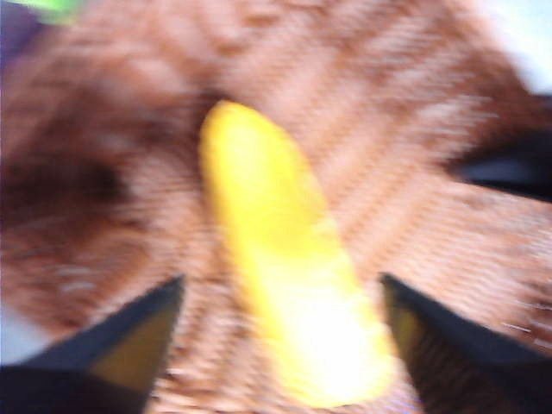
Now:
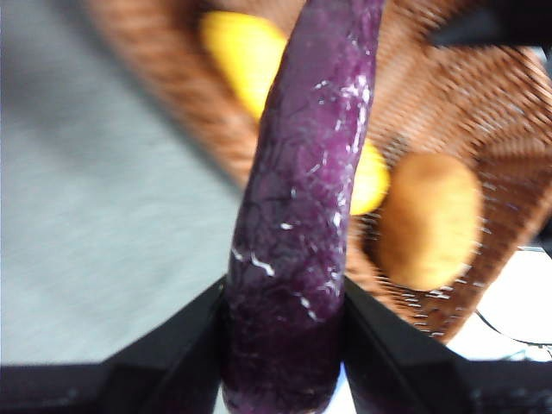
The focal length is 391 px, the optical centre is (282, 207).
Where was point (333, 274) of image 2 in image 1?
moved
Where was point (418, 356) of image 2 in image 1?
on the gripper
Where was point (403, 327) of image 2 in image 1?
on the gripper
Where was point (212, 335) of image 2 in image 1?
on the gripper
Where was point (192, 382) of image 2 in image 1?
on the gripper
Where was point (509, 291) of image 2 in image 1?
out of view
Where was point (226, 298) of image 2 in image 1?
on the gripper
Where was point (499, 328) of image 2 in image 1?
out of view
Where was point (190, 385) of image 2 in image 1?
on the gripper
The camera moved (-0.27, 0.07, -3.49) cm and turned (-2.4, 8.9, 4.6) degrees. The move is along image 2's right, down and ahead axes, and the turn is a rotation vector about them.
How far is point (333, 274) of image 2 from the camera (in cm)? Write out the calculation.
Same point in image 1: it moved, so can't triangulate
Depth by eye ~ 10.0 cm
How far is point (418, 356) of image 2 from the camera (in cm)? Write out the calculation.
Same point in image 1: it moves with the camera, so can't triangulate
Depth by eye ~ 8.0 cm
